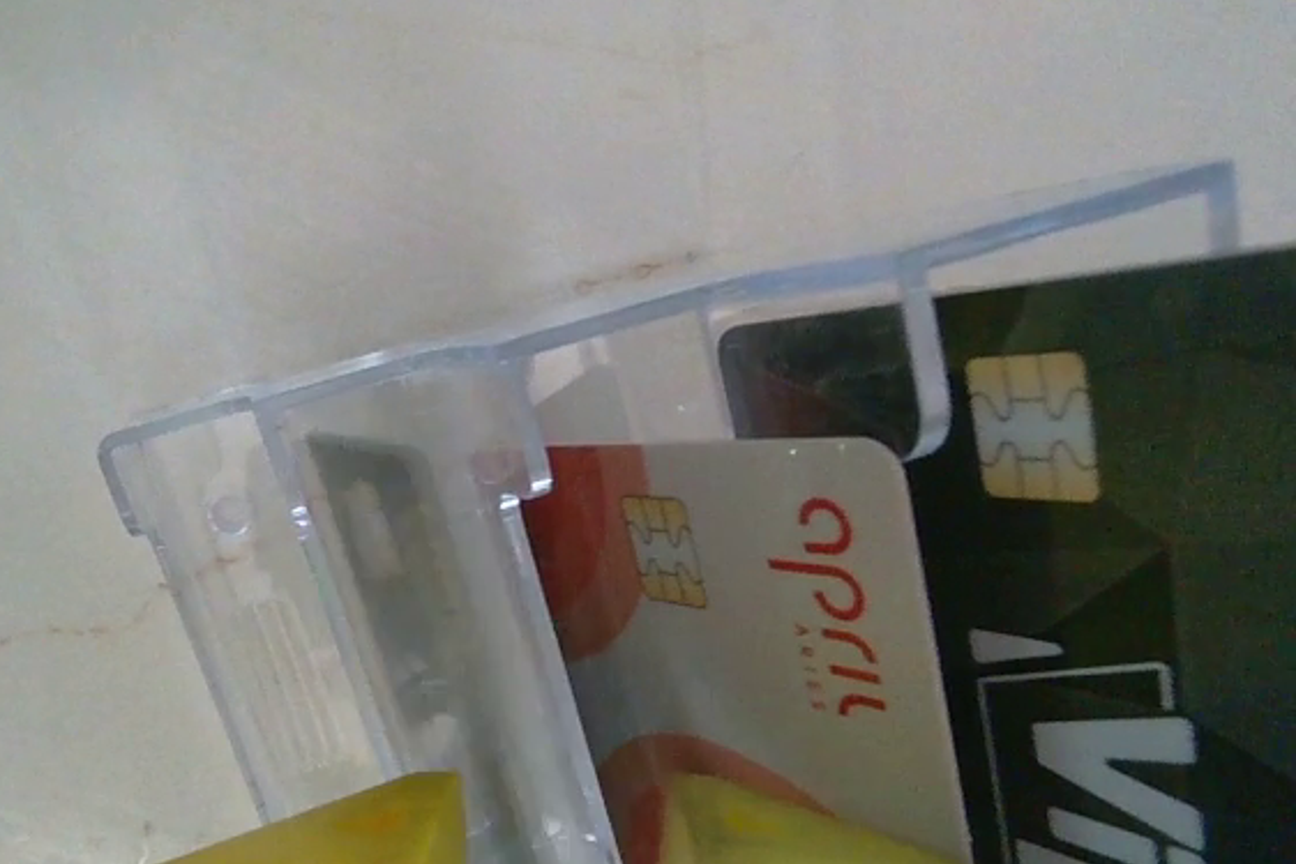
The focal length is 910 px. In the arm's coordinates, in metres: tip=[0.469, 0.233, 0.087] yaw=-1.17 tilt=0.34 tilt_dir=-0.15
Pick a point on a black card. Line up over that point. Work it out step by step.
Black card: pixel (1135, 632)
Spot straight below the gripper: (544, 751)
Offset right in the picture ≈ 0.036 m
Offset up in the picture ≈ 0.028 m
Picture right, in the arm's axes = (cos(yaw), sin(yaw)) = (cos(-1.17), sin(-1.17)) = (0.390, -0.921)
Picture up, in the arm's axes = (-sin(yaw), cos(yaw)) = (0.921, 0.390)
Move = offset right × picture right + offset up × picture up = 0.036 × (0.390, -0.921) + 0.028 × (0.921, 0.390) = (0.040, -0.022) m
Target = tip + move = (0.469, 0.233) + (0.040, -0.022) = (0.509, 0.211) m
Length of the move = √(0.040² + (-0.022)²) = 0.046 m
Lined up before the move (within 0.02 m)? 0.046 ≥ 0.02, so no
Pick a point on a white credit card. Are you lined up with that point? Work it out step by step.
White credit card: pixel (789, 607)
Spot straight below the gripper: (544, 751)
Offset right in the picture ≈ 0.016 m
Offset up in the picture ≈ 0.027 m
Picture right, in the arm's axes = (cos(yaw), sin(yaw)) = (cos(-1.17), sin(-1.17)) = (0.390, -0.921)
Picture up, in the arm's axes = (-sin(yaw), cos(yaw)) = (0.921, 0.390)
Move = offset right × picture right + offset up × picture up = 0.016 × (0.390, -0.921) + 0.027 × (0.921, 0.390) = (0.031, -0.004) m
Target = tip + move = (0.469, 0.233) + (0.031, -0.004) = (0.500, 0.229) m
Length of the move = √(0.031² + (-0.004)²) = 0.031 m
Lined up (within 0.02 m)? 0.031 ≥ 0.02, so no
